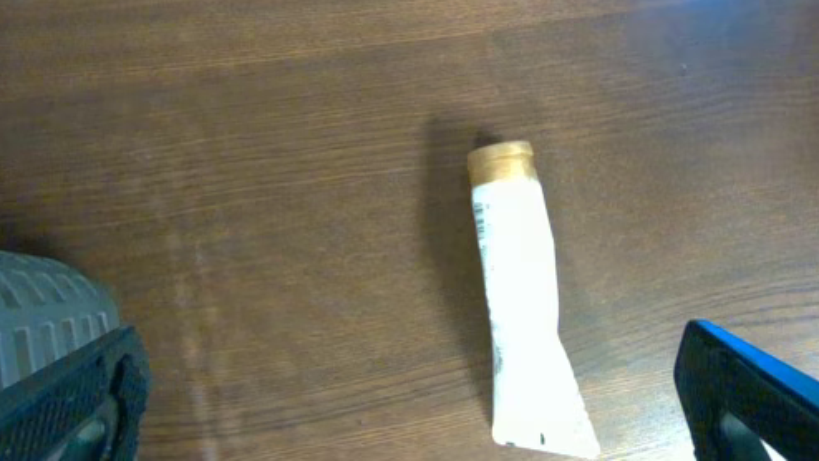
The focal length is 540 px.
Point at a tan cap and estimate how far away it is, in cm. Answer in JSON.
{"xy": [501, 161], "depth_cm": 38.2}
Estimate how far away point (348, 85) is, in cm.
42.4
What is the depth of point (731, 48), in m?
0.452
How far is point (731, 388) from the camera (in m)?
0.080
